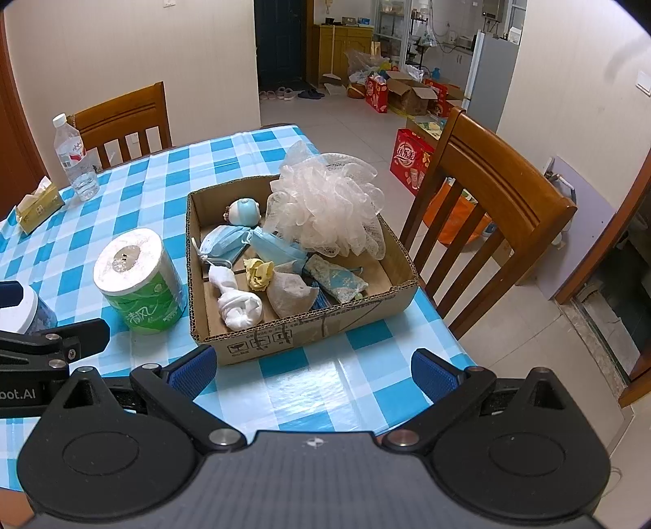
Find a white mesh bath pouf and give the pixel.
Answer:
[326, 208]

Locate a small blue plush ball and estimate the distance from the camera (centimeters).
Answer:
[244,212], 42.2 centimeters

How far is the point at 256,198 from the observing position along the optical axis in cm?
45.2

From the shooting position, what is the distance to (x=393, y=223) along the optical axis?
1.61 m

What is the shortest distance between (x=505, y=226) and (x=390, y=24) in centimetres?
392.2

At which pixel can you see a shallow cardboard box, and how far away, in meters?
(309, 330), 0.317 meters

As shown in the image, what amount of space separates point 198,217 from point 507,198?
56.4 centimetres

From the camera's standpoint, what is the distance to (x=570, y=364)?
105.1 centimetres

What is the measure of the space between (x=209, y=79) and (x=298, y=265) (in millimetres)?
1999

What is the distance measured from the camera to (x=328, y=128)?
238.4 centimetres

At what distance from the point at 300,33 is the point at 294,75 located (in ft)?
2.02

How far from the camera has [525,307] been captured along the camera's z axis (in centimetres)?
126.8

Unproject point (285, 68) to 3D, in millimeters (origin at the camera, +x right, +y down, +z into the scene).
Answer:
(-402, -2694, 3198)

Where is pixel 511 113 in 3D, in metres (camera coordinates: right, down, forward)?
(1.057, -0.896, 1.207)

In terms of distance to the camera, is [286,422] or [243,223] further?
[243,223]

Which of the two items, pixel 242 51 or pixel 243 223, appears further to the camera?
pixel 242 51

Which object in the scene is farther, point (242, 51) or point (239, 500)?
point (242, 51)

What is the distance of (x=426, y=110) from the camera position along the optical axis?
2.74 m

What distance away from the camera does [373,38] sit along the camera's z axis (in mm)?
2961

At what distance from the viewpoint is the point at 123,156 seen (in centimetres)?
85.7

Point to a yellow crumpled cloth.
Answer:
(258, 273)

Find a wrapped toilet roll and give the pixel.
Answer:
(138, 281)

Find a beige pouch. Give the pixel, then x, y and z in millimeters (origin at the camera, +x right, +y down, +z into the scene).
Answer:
(289, 293), at (-28, 15, 320)
